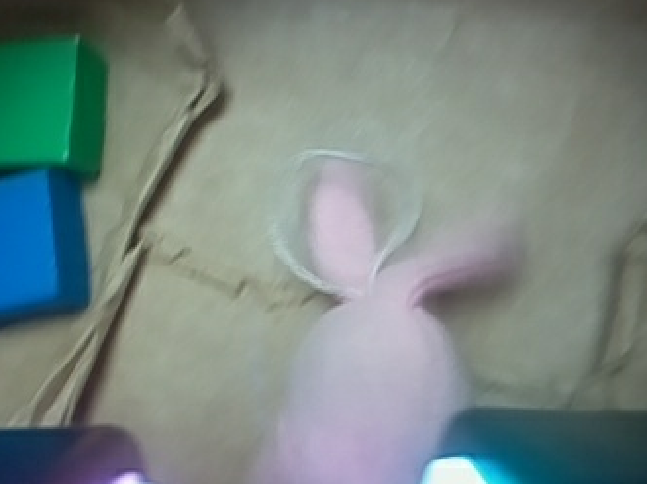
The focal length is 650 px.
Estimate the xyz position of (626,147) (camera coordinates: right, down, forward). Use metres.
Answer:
(0.064, -0.020, 0.141)

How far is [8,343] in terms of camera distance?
14.5cm

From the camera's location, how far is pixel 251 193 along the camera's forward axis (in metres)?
0.15

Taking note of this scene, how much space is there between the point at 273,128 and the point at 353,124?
0.060 feet

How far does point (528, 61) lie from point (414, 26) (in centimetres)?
2.6

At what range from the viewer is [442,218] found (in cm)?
14.3

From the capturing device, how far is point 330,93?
5.88 inches

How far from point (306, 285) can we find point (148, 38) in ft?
0.23

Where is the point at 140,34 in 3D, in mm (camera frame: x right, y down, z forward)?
(-44, -51, 154)

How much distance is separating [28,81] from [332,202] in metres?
0.07

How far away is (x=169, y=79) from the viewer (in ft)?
0.50

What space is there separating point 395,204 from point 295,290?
0.095 ft

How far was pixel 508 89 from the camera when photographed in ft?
0.48

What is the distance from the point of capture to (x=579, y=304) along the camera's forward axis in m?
0.14

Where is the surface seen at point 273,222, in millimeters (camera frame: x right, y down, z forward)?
(-11, -4, 146)

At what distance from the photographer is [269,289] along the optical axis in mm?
145

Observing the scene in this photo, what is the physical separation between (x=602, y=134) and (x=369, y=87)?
2.01 inches

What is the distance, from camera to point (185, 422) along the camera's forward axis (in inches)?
5.57
